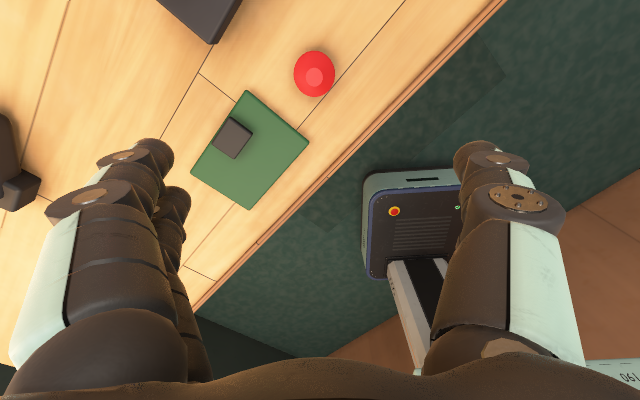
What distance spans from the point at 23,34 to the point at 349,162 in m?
1.075

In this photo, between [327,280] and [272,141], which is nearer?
[272,141]

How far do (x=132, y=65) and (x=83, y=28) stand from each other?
57mm

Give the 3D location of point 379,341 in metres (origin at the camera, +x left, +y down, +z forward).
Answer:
(-0.441, 1.049, 1.905)

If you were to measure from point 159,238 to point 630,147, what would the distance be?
6.431ft

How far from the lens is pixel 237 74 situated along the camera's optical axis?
0.328m

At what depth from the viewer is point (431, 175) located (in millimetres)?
1144

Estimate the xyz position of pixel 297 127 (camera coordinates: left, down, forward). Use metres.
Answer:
(0.032, -0.103, 0.365)

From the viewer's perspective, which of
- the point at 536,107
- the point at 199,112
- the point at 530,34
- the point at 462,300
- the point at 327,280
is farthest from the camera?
the point at 327,280

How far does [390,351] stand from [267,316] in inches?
35.85

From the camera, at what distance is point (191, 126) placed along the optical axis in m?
0.362

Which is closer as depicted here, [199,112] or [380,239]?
[199,112]

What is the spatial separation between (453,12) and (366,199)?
894 mm

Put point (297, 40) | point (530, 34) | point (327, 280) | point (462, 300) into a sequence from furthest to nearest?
point (327, 280), point (530, 34), point (297, 40), point (462, 300)

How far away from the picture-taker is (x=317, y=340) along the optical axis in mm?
2098

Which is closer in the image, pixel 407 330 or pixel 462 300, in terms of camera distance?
pixel 462 300

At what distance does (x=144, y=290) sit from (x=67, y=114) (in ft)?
1.471

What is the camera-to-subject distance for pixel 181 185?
0.411 m

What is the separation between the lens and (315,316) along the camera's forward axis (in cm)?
192.5

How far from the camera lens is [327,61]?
1.003ft

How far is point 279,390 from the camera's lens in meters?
0.030

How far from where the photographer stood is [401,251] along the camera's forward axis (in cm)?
123.3

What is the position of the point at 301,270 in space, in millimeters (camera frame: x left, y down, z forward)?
(120, 456, 1661)
